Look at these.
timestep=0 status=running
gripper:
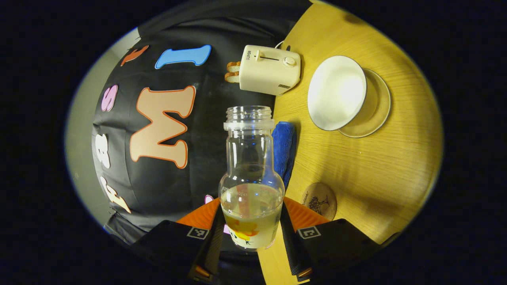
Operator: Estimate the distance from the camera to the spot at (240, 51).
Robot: roughly 47.6 cm
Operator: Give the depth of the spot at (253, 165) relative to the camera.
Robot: roughly 9.7 cm
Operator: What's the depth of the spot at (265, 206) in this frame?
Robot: roughly 9.1 cm
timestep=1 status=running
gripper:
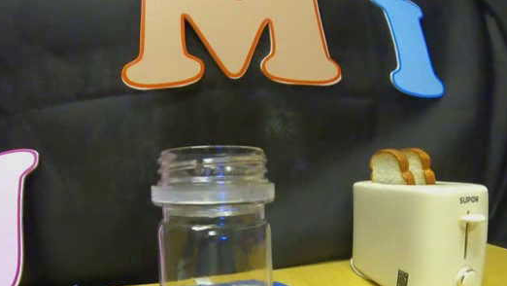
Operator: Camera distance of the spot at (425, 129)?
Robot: roughly 64.7 cm
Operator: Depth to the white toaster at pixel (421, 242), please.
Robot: roughly 34.8 cm
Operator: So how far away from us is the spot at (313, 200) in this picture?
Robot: roughly 55.5 cm
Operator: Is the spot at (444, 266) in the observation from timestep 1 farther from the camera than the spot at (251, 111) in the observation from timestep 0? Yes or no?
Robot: yes
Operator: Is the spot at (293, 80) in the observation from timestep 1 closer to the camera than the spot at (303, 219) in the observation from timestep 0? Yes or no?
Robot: no
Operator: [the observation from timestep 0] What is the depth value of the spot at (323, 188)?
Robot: roughly 18.2 cm
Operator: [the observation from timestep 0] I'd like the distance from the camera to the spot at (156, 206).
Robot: roughly 48.4 cm
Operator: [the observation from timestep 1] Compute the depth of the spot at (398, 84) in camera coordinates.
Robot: roughly 63.7 cm
